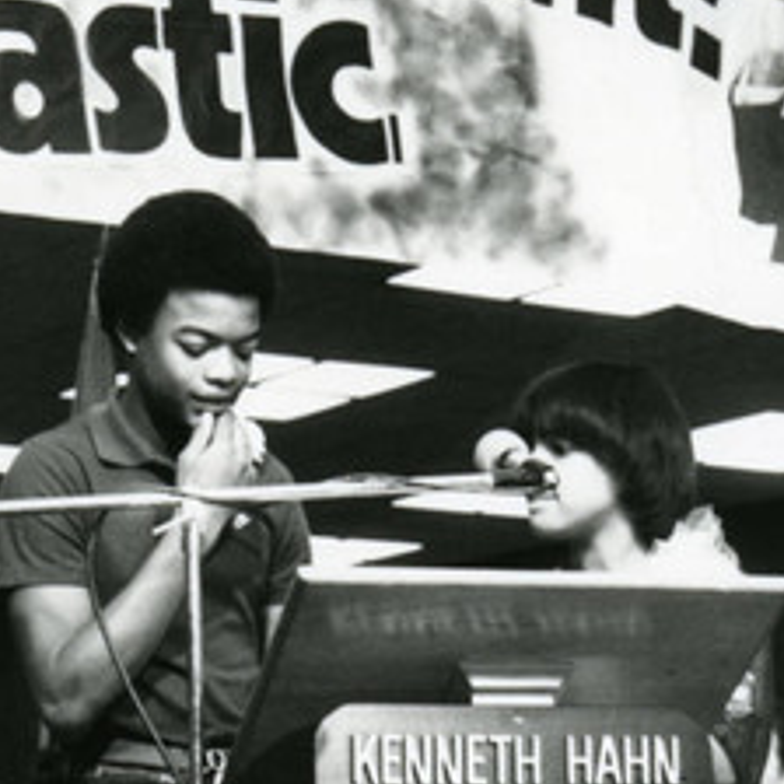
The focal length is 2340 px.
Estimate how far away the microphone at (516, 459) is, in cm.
189.7
